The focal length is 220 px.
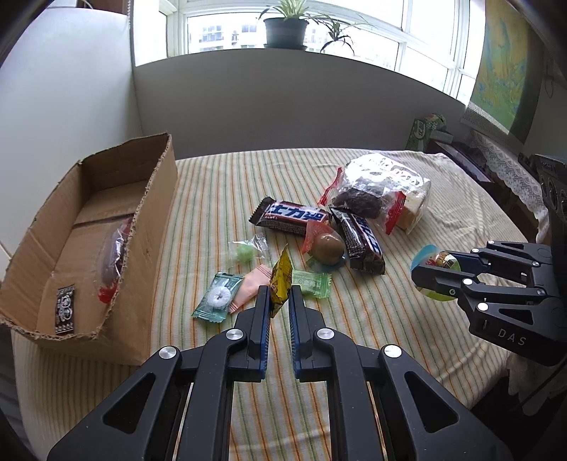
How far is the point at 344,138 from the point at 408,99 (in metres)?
0.364

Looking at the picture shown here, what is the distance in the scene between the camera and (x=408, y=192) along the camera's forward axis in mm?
217

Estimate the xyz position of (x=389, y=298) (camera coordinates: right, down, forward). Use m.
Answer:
(0.093, 0.053, 0.164)

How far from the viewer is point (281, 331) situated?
144 mm

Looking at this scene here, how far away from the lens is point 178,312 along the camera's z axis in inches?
5.69

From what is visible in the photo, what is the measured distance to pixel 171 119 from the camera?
1.892 ft

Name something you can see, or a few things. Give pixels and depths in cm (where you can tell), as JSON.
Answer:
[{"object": "wrapped egg", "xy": [328, 245], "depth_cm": 17.8}, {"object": "green carton", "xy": [424, 129], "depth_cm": 71.4}, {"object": "bread bag", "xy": [386, 184], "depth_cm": 22.4}, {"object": "open cardboard box", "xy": [85, 227]}, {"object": "yellow candy packet", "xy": [281, 280], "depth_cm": 11.4}]

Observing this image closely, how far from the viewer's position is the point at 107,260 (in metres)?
0.124

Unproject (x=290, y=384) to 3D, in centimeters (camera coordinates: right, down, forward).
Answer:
(0.7, 9.5, 11.7)

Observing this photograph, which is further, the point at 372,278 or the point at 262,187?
the point at 262,187

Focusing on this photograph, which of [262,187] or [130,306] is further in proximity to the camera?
[262,187]

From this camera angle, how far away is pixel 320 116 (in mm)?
693

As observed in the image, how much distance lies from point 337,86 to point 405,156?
437 mm

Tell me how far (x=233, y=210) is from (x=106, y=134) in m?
0.444

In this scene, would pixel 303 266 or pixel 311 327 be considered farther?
pixel 303 266

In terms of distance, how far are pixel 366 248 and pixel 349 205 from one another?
0.055 metres

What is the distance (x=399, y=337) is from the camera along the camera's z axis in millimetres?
139

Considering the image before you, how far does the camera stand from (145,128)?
568mm
